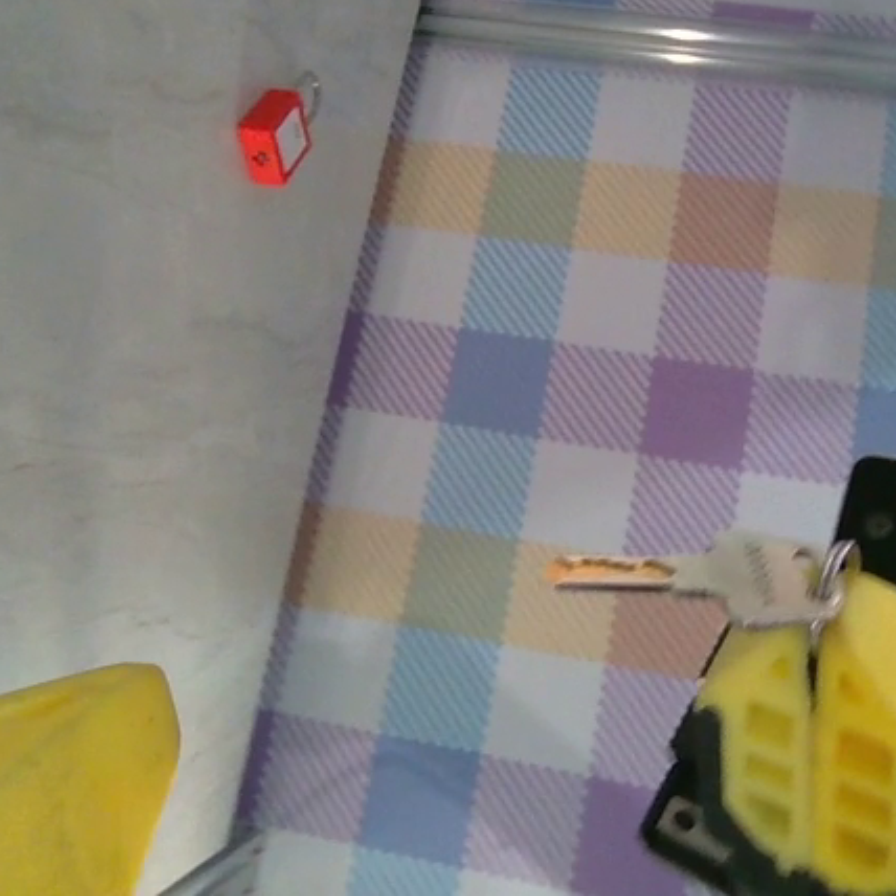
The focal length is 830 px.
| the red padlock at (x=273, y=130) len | 5.9 cm |
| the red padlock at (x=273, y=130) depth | 46.4 cm |
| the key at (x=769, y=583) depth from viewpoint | 15.7 cm |
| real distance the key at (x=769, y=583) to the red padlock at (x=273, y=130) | 41.0 cm |
